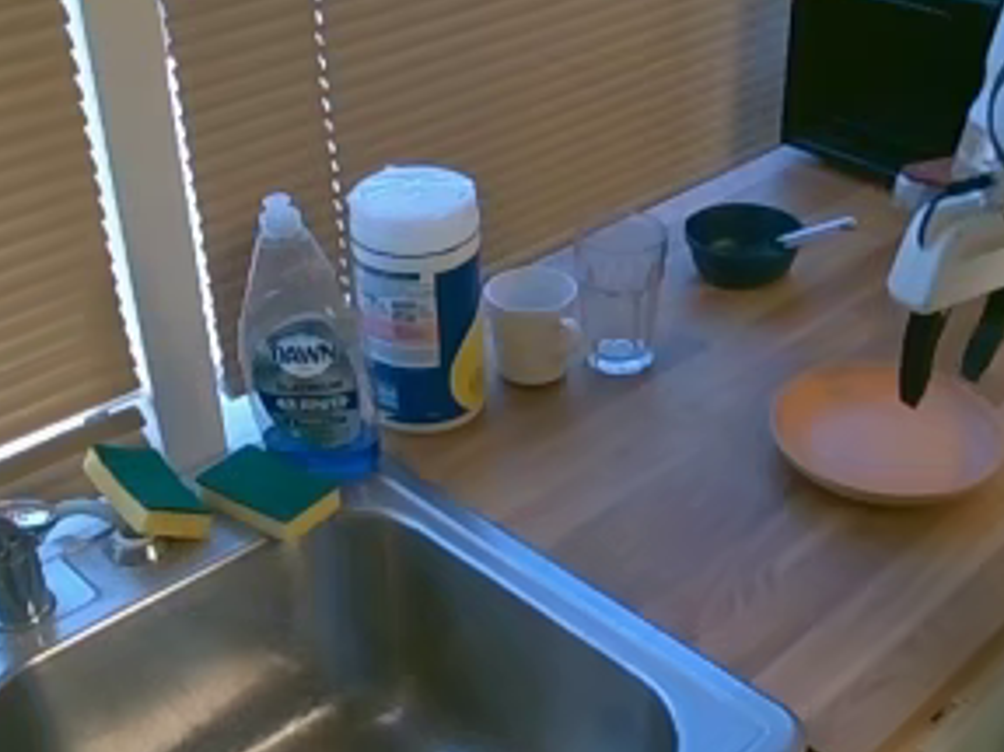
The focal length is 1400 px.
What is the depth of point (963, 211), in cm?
98.4
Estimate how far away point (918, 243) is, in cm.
98.7
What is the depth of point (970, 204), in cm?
99.7
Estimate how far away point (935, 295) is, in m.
1.00
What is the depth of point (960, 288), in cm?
102.2
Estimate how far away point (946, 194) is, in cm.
97.4
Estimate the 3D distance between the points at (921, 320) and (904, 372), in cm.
5.3
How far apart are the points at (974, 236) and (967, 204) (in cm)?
2.4
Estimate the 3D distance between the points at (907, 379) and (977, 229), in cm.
14.1
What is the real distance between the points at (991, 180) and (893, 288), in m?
0.10
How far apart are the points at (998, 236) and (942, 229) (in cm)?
7.5
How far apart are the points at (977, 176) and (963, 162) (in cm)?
2.0
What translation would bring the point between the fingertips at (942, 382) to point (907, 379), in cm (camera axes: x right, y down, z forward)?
-3.8, -0.4, -3.7
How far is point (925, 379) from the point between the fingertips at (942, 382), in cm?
5.4
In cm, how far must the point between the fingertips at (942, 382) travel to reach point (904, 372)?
5.5
